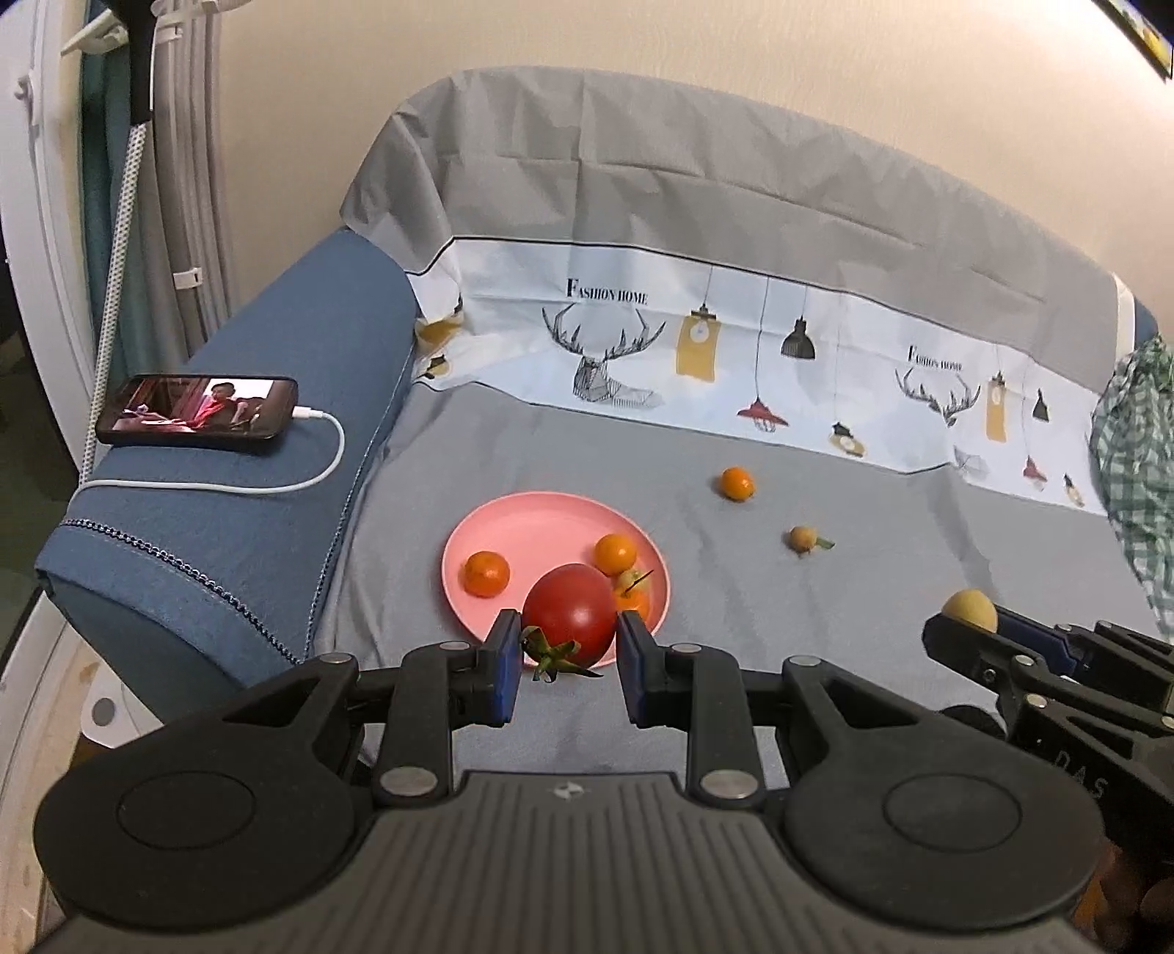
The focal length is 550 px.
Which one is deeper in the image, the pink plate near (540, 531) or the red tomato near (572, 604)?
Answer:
My answer is the pink plate.
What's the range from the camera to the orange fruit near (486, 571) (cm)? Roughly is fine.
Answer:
Maybe 45 cm.
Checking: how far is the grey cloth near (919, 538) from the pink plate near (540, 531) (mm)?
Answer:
I'd say 488 mm.
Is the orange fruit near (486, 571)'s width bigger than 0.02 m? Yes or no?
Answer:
Yes.
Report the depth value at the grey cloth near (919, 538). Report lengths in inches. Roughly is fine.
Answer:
About 24 in from the camera.
